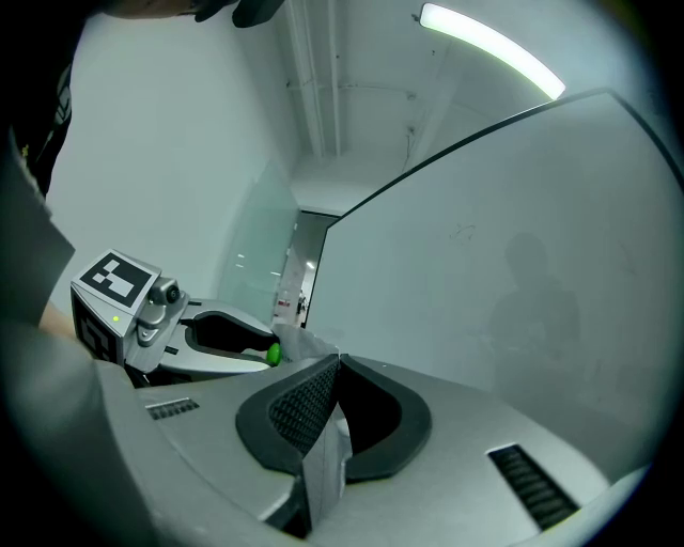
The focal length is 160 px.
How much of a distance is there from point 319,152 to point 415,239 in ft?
8.248

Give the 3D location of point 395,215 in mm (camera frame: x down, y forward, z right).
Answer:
(-172, 454, 157)

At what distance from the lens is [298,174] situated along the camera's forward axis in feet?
6.902

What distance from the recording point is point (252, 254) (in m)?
1.271

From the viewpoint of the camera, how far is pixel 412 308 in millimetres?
326

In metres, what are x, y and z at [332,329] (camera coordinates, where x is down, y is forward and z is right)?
(0.210, 0.576, -0.038)

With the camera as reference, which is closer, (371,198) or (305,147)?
(371,198)

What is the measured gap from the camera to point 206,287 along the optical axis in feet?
3.351

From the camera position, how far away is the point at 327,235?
0.912 meters

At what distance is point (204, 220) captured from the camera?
3.026ft

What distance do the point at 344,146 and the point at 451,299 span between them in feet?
9.136

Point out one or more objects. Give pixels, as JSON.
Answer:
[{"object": "whiteboard", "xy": [514, 267]}]

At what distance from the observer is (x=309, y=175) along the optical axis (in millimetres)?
2103

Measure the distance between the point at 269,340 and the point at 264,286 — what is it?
1514 mm

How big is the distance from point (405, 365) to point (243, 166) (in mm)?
1750

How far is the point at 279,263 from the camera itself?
172.9cm

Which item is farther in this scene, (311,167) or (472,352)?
(311,167)

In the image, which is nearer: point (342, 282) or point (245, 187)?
point (342, 282)
